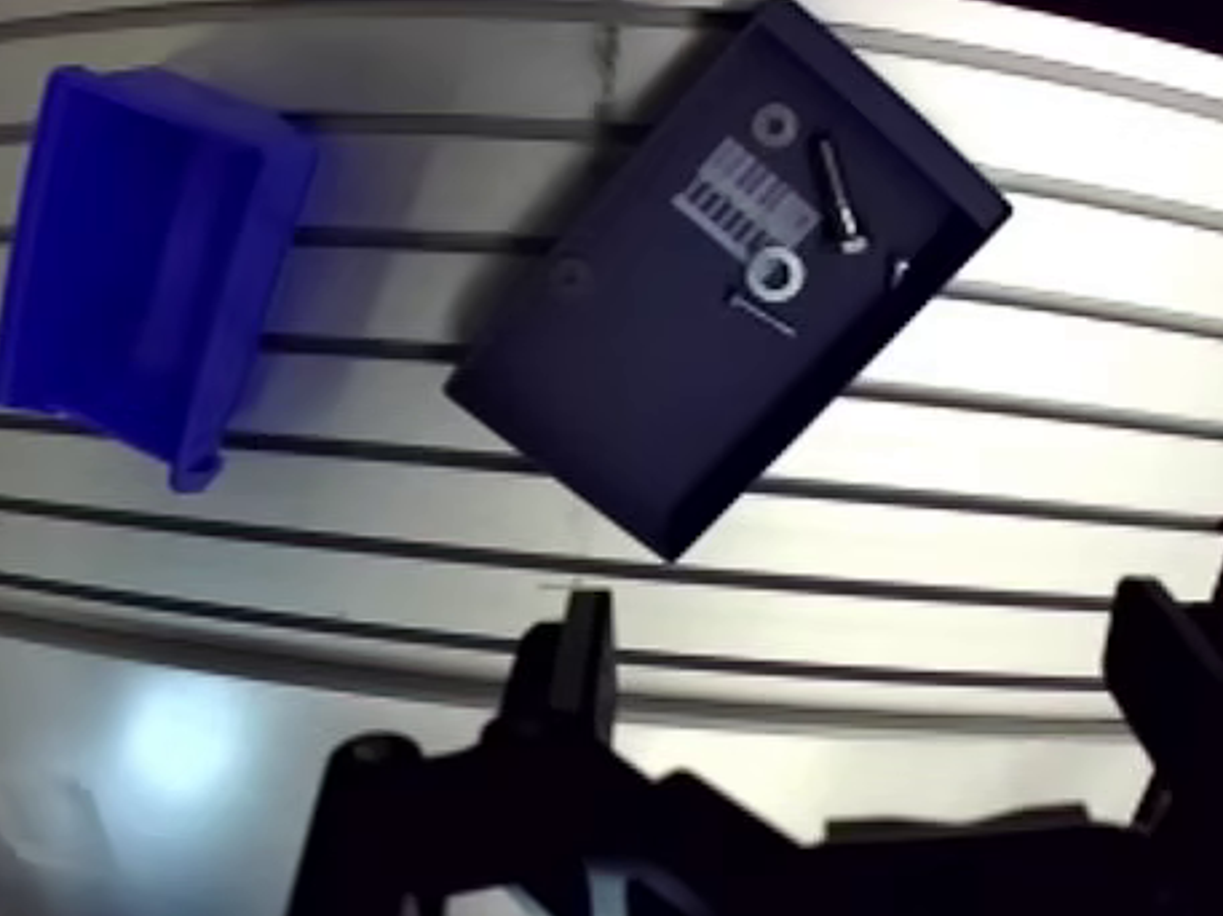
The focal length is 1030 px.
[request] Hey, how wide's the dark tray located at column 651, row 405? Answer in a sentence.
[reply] In reality, the dark tray located at column 651, row 405 is 12.6 centimeters wide.
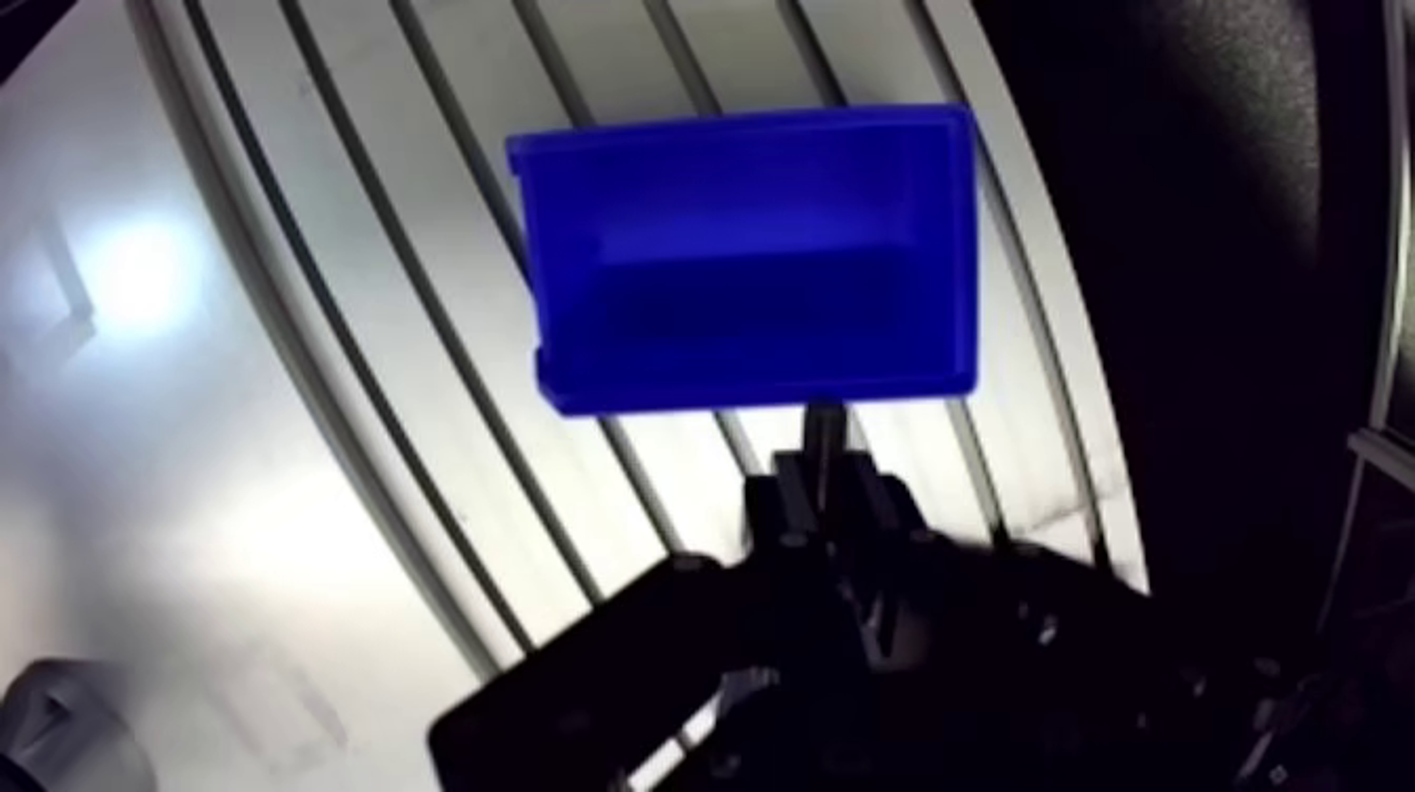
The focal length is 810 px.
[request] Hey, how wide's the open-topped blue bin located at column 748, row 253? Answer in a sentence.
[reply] In reality, the open-topped blue bin located at column 748, row 253 is 10.3 centimeters wide.
